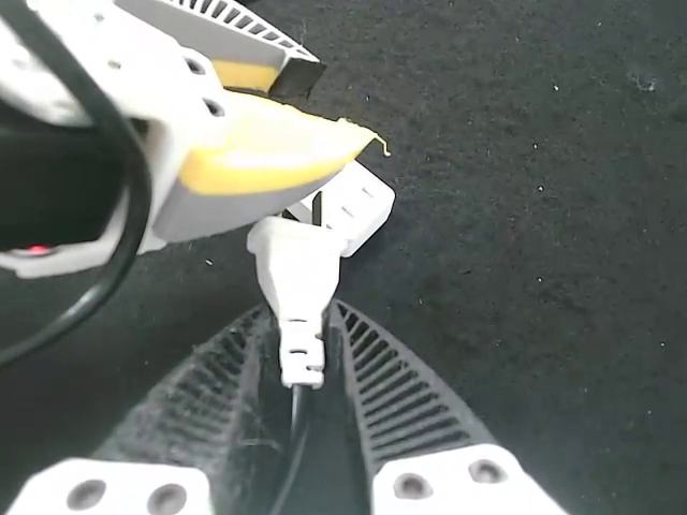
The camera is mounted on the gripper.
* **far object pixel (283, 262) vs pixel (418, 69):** Pixel (418, 69).
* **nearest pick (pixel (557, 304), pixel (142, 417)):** Pixel (142, 417).
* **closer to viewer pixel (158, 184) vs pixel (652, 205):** Pixel (158, 184).
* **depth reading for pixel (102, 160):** 79 millimeters.
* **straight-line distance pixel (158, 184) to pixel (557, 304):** 176 millimeters.
